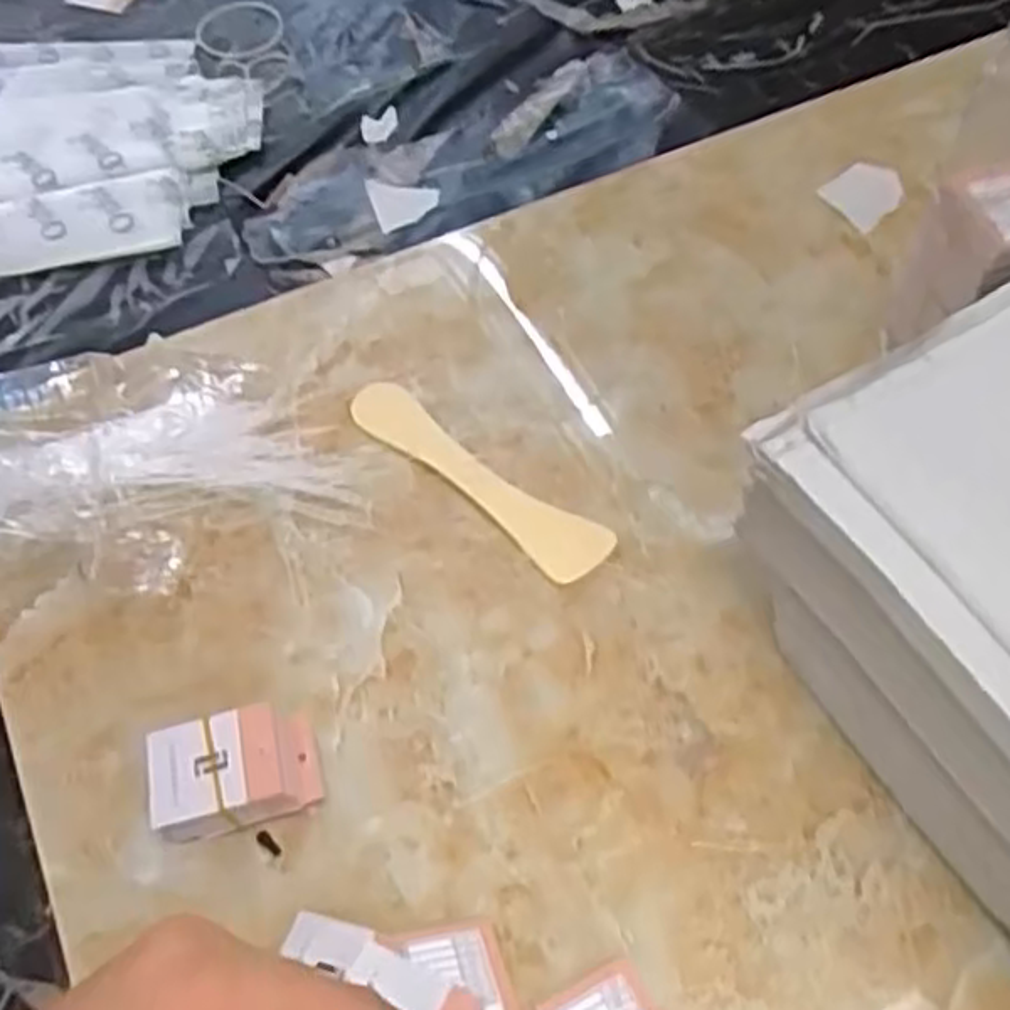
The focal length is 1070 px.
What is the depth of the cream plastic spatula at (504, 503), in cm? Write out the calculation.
Edges: (353, 396), (599, 566)
Real size ≈ 14.2 cm
Apparent size = sqrt((599 - 353)^2 + (566 - 396)^2) = 299 px
Distance from the camera = focal length * real size / apparent size = 1070 * 14.2 / 299 = 50.8 cm
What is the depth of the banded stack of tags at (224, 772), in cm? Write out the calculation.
Edges: (147, 792), (317, 752)
Real size ≈ 6.8 cm
Apparent size = sqrt((317 - 147)^2 + (792 - 752)^2) = 175 px
Distance from the camera = focal length * real size / apparent size = 1070 * 6.8 / 175 = 41.6 cm
